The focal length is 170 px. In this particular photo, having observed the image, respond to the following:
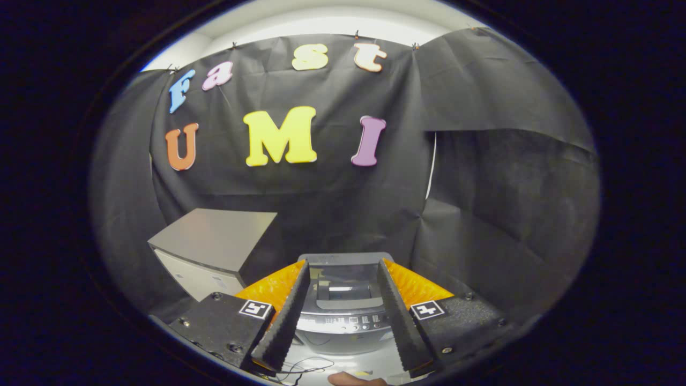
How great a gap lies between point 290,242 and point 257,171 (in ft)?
1.694

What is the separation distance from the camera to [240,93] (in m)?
0.583

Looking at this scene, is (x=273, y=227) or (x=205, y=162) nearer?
(x=273, y=227)

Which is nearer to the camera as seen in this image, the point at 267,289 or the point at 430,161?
the point at 267,289

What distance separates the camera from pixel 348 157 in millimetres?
835

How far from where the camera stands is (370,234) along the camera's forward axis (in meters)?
1.043

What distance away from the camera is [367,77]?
0.658 meters

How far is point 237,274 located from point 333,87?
2.895 ft

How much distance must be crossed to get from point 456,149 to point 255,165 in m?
0.971

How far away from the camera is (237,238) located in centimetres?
35.1

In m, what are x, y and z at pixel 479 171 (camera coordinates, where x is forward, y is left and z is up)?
(0.556, -0.549, 0.112)

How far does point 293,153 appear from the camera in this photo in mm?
762

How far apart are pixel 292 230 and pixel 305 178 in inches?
14.52

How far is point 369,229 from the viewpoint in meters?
1.027

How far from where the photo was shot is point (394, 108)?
2.498 ft

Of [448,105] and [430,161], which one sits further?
[430,161]

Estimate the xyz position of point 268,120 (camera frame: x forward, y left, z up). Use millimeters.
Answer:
(677, 371, 399)
